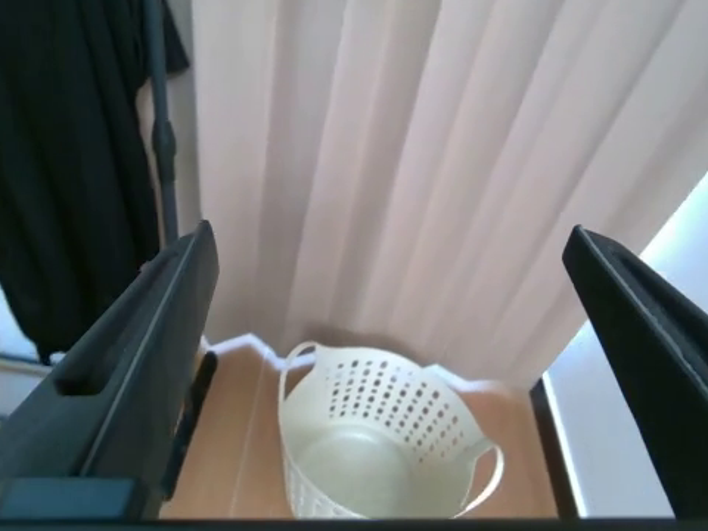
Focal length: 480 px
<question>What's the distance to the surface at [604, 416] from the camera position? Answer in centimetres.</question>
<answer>Around 117.1 cm.</answer>
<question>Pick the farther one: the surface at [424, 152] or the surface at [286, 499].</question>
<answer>The surface at [286, 499].</answer>
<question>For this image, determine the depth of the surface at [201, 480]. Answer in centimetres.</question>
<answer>Roughly 109.0 cm from the viewpoint.</answer>
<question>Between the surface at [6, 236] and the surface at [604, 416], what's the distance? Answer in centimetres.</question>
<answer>~129.9 cm</answer>
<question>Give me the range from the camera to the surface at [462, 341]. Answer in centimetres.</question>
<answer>That's 135.4 cm.</answer>
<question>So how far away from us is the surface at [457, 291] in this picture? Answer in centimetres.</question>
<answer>Somewhere near 119.9 cm.</answer>
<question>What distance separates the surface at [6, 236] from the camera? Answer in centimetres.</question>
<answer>The surface at [6, 236] sits about 69.1 cm away.</answer>
